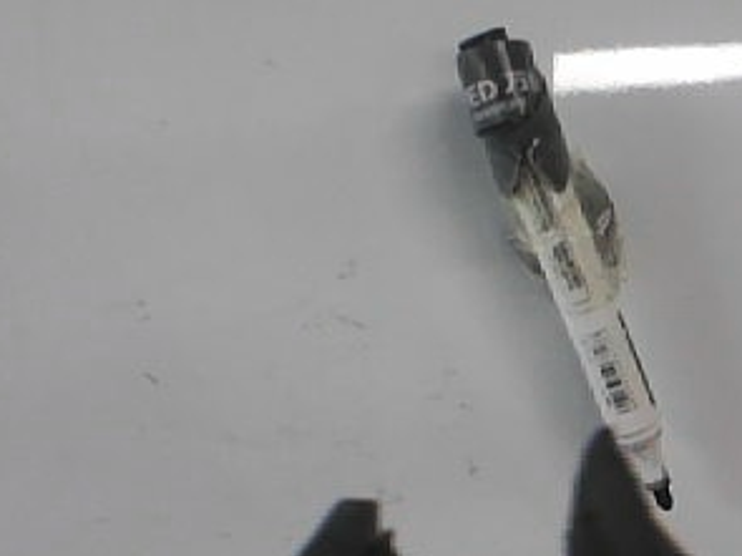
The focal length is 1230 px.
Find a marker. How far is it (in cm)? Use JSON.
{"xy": [562, 215], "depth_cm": 31.1}
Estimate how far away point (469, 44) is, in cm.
30.5
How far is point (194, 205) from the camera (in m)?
0.333
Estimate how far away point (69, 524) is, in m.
0.348
